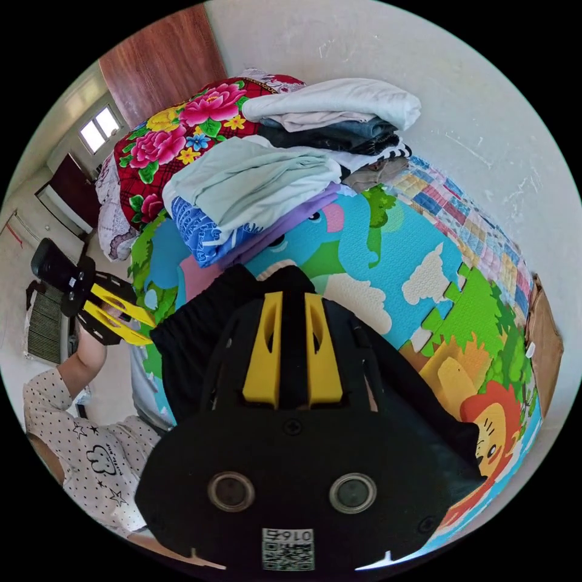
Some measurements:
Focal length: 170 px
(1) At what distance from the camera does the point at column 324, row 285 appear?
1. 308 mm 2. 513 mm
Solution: 1
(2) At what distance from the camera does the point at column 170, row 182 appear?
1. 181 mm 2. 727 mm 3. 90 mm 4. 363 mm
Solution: 4
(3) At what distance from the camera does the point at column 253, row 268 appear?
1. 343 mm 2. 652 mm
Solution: 1
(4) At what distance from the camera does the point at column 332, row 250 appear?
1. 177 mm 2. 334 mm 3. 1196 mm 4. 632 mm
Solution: 2
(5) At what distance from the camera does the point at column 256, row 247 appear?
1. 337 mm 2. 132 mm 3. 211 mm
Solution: 1
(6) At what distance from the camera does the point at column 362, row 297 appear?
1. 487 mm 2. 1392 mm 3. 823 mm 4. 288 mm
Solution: 4
